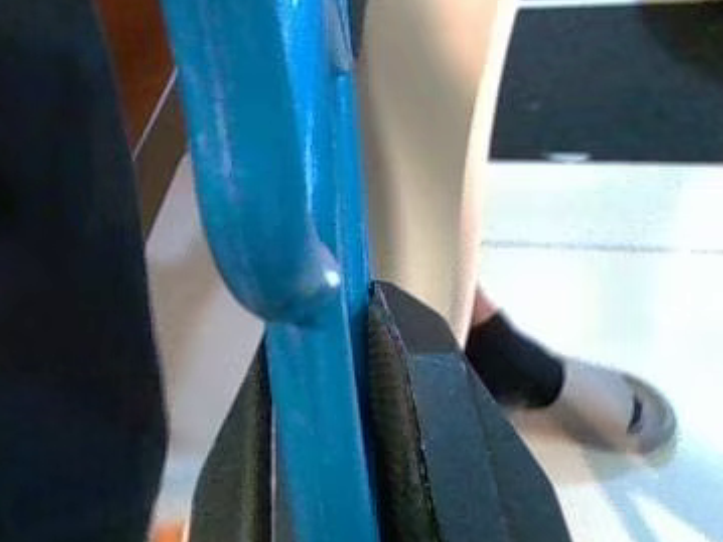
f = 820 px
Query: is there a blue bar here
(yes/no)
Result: yes
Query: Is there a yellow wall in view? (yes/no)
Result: no
